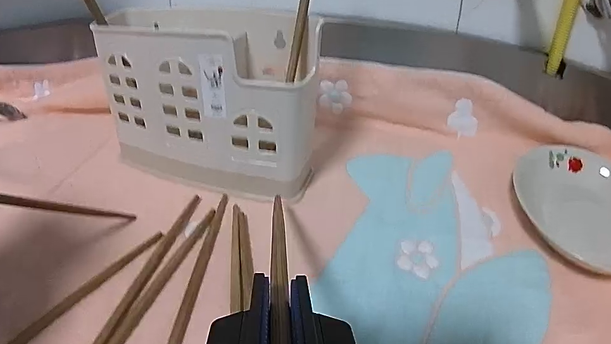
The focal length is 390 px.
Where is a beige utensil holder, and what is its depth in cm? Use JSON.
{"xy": [203, 105], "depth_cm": 29.2}
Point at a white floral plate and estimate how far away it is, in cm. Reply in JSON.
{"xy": [597, 213], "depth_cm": 29.3}
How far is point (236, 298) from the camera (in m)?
0.251
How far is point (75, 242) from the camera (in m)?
0.289
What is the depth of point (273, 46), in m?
0.306
